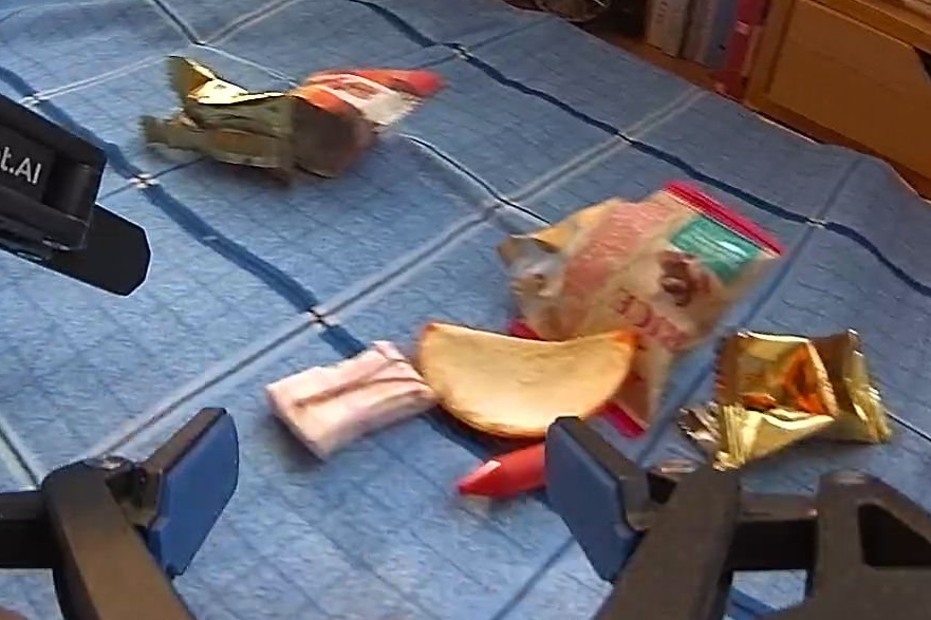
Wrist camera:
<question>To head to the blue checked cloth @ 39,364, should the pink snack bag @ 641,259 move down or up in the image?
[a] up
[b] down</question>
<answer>[b] down</answer>
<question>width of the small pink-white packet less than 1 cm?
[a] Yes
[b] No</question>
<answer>[b] No</answer>
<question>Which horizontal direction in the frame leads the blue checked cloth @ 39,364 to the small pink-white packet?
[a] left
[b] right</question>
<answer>[b] right</answer>
